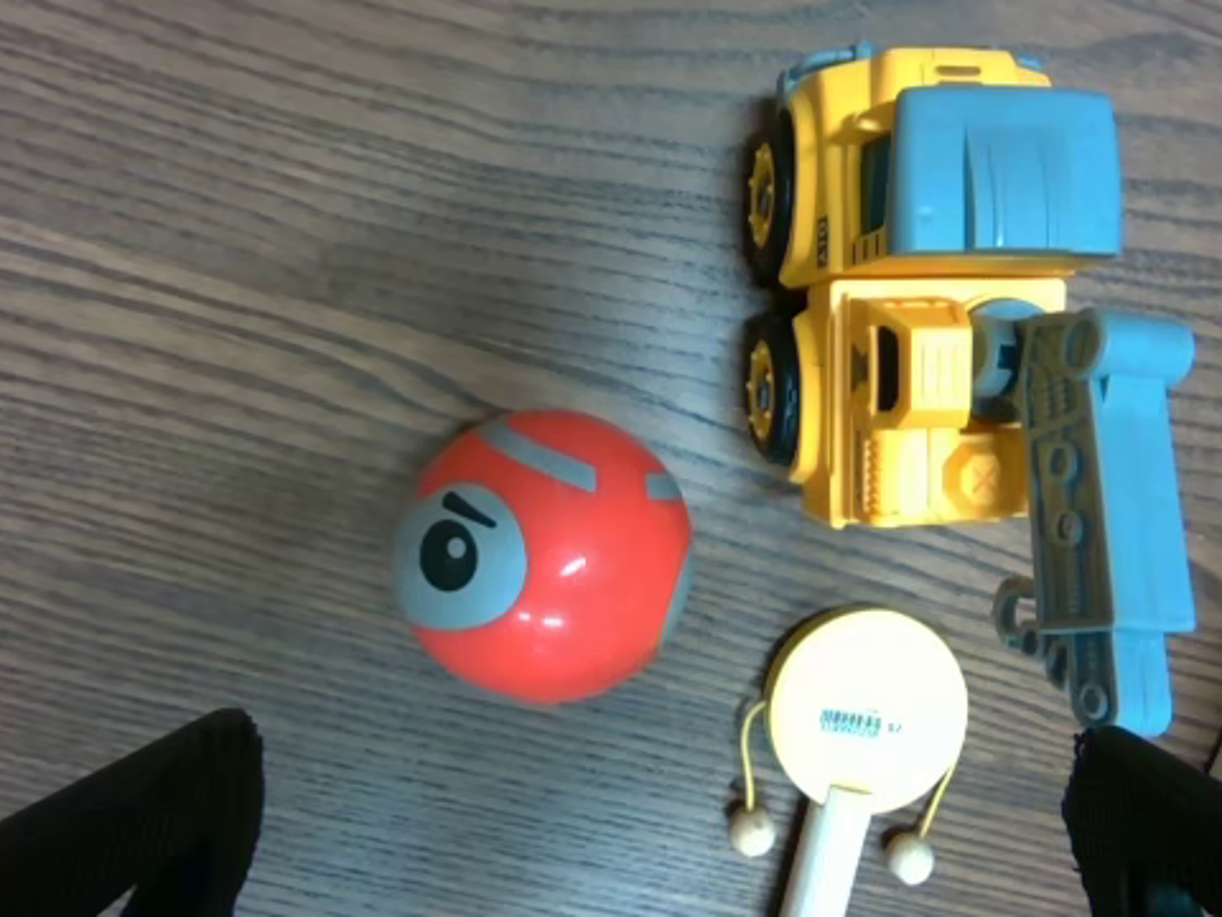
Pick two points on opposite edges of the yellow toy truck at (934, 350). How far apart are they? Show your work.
Actual size ≈ 8.8 cm
Edges: (934, 49), (934, 523)
Apparent size = 523 − 49 = 474 px
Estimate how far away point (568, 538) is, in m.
0.14
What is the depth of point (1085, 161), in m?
0.13
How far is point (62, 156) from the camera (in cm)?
17.8
